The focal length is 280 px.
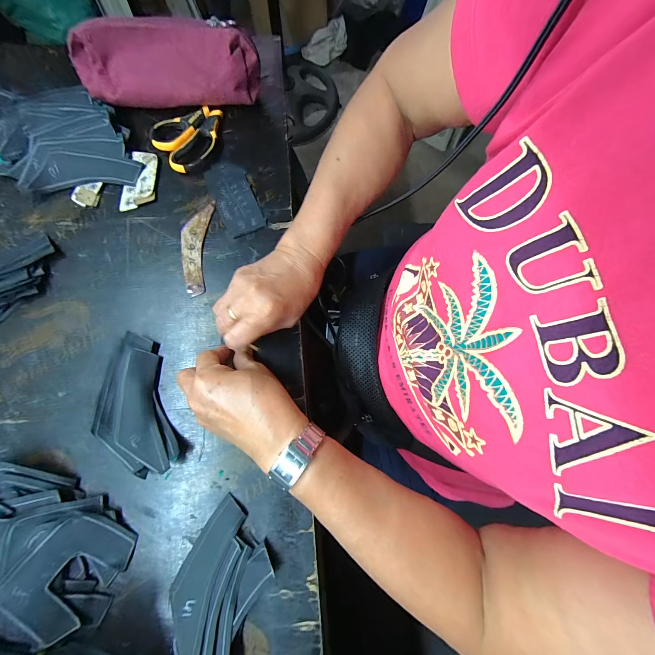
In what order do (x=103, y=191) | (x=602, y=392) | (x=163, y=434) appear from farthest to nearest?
1. (x=103, y=191)
2. (x=163, y=434)
3. (x=602, y=392)

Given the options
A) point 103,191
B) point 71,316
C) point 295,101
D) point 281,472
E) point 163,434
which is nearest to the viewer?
point 281,472

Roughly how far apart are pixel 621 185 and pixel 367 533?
0.255 m

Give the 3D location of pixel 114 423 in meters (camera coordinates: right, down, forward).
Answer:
(-0.216, 0.097, 0.285)

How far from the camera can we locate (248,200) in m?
0.366

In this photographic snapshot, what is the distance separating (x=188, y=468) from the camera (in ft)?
0.967

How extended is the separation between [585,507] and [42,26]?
6.853 ft

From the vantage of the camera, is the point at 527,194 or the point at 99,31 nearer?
the point at 527,194

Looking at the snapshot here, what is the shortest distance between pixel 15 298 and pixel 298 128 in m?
1.289

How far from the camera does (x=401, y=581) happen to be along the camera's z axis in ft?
0.664

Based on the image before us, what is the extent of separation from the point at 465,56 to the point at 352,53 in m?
1.595

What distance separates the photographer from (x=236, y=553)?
26.9 cm

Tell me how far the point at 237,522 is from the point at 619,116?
0.391 meters

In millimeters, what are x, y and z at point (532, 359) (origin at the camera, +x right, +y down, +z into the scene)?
(117, 18, 161)

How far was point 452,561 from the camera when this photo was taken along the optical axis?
203 mm

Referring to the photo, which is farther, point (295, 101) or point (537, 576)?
point (295, 101)

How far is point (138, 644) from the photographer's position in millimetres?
258

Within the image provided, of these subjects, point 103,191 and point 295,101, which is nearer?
point 103,191

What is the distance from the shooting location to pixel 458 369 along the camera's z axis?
0.676ft

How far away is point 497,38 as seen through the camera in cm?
17.6

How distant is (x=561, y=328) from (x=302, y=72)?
164.7 cm

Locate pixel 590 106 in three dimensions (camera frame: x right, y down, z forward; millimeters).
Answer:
(123, -103, 131)

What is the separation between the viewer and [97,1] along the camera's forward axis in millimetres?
1138
